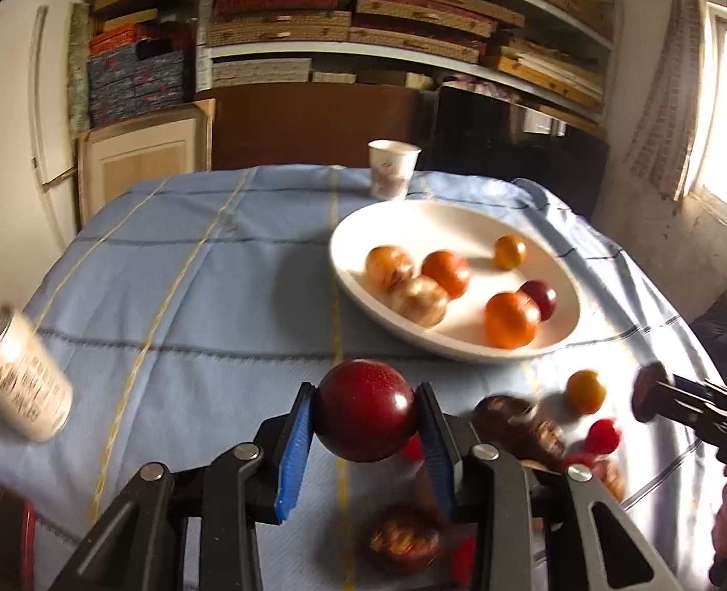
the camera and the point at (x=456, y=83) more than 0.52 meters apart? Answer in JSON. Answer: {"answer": true}
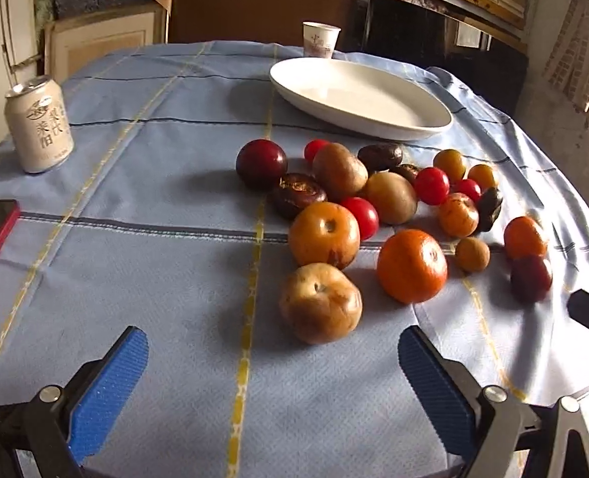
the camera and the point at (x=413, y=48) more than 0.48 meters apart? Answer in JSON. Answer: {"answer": true}
